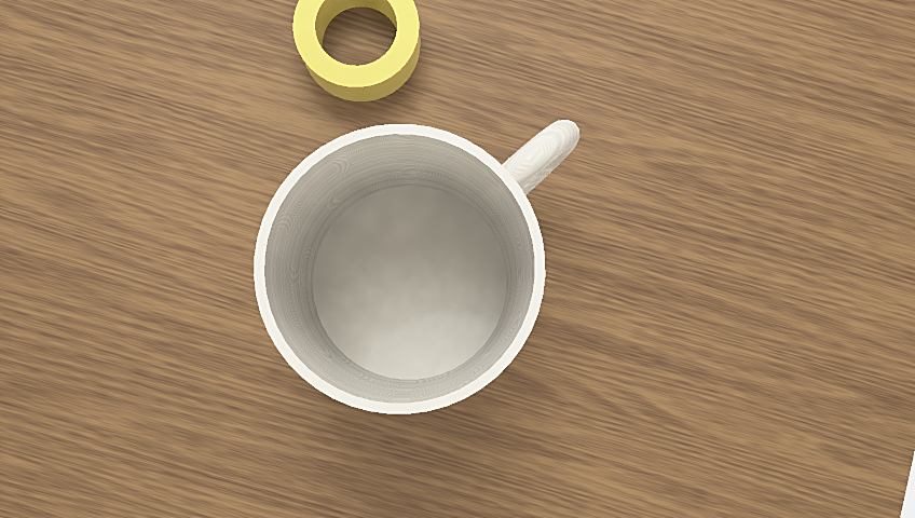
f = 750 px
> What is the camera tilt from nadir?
~5 deg.
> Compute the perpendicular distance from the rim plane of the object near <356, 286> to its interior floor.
~0.080 m.
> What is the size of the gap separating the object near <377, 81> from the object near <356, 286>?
~0.035 m.
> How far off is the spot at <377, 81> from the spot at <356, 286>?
~0.081 m.
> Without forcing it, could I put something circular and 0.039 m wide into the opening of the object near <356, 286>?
Yes.
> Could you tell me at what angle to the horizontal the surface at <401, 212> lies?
~0 deg.
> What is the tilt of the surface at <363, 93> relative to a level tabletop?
~90 deg.
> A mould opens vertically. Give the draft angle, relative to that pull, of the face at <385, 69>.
~90 deg.
